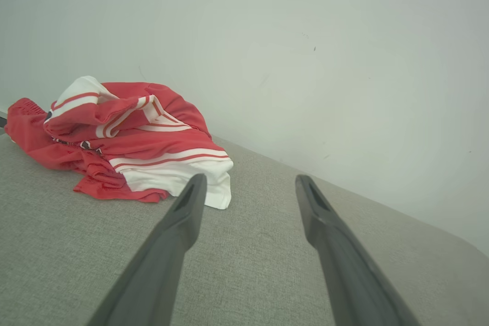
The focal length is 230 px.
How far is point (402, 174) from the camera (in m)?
0.684
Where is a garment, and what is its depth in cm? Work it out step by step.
Position in the image: (122, 133)
Edges: (5, 130), (223, 148)
Size in the image = sqrt((223 - 5)**2 + (148 - 130)**2) = 219 px
True size ~ 26.6 cm
Distance = focal length * true size / size in the image = 230 * 26.6 / 219 = 27.9 cm
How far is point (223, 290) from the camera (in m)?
0.210
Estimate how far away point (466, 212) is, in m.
0.731
